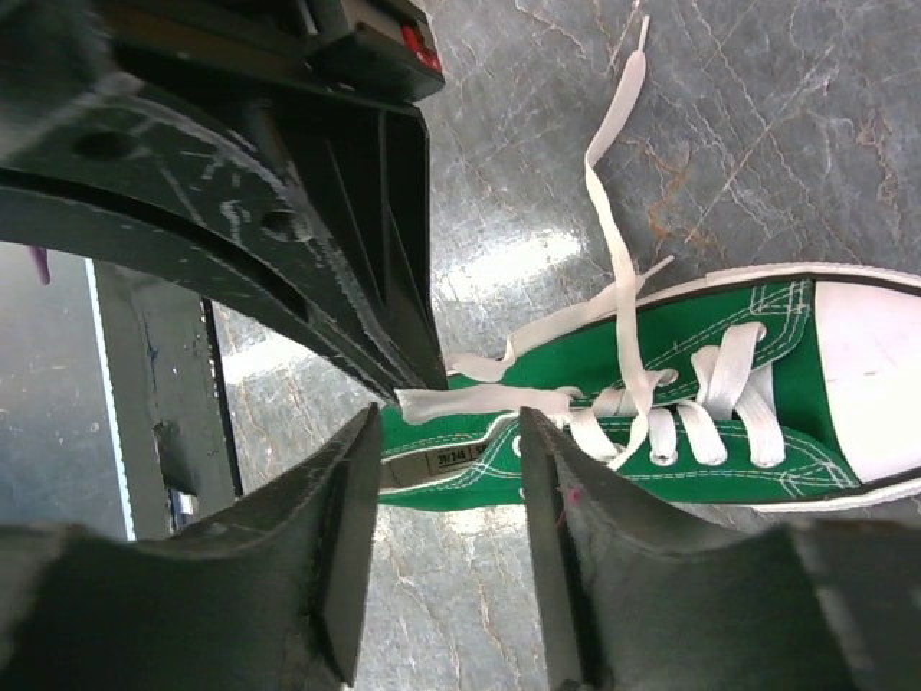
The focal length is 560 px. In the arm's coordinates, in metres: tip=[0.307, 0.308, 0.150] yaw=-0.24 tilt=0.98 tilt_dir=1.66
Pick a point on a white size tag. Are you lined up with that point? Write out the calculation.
White size tag: pixel (449, 458)
Where the gripper would land if it went straight down: (478, 419)
Error right in the image ~ -0.045 m
Error up in the image ~ -0.023 m
Image right, in the arm's axes = (cos(yaw), sin(yaw)) = (cos(-0.24), sin(-0.24)) = (0.971, -0.238)
Image up, in the arm's axes = (-sin(yaw), cos(yaw)) = (0.238, 0.971)
Move = error right * image right + error up * image up = -0.045 * (0.971, -0.238) + (-0.023) * (0.238, 0.971) = (-0.049, -0.012) m
Target = tip + move = (0.307, 0.308) + (-0.049, -0.012) = (0.258, 0.296) m
Length of the move = sqrt((-0.049)**2 + (-0.012)**2) = 0.050 m
Lined up (within 0.02 m)? 0.050 >= 0.02, so no
